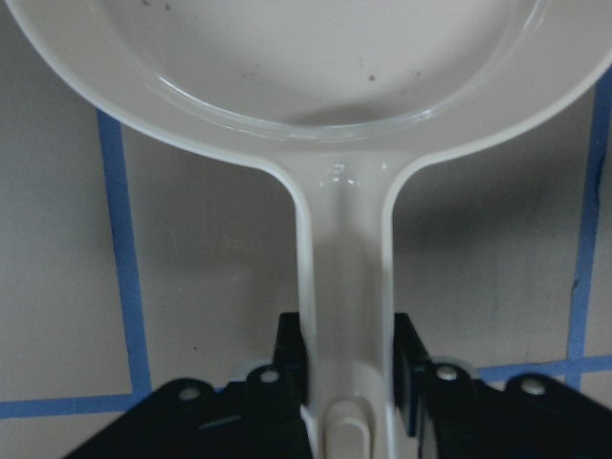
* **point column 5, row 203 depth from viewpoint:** 8.2 in
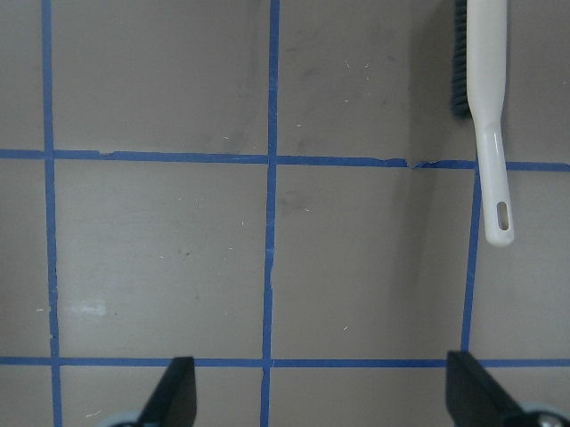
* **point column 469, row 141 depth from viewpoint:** 18.5 in
